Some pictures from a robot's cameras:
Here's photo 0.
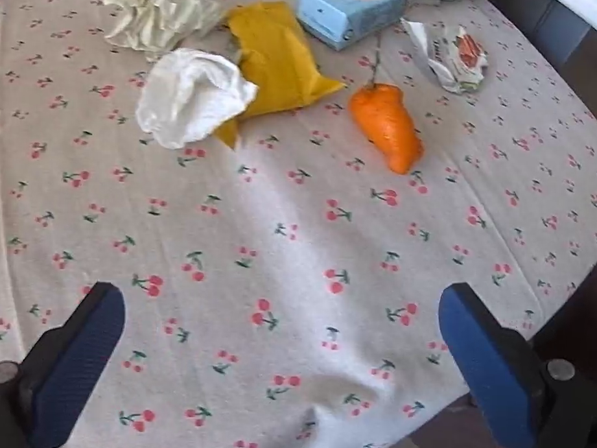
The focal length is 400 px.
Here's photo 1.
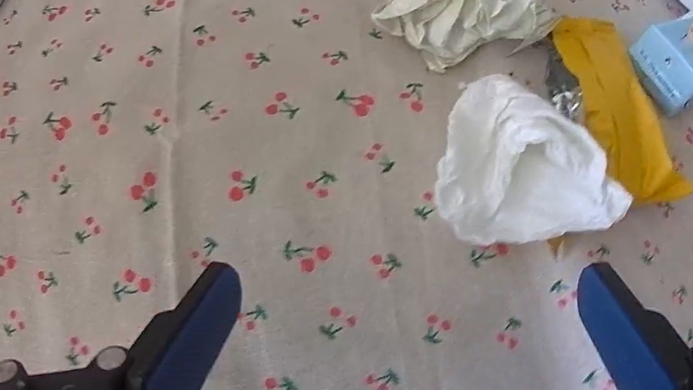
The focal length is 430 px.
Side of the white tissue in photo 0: left.
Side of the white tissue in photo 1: right.
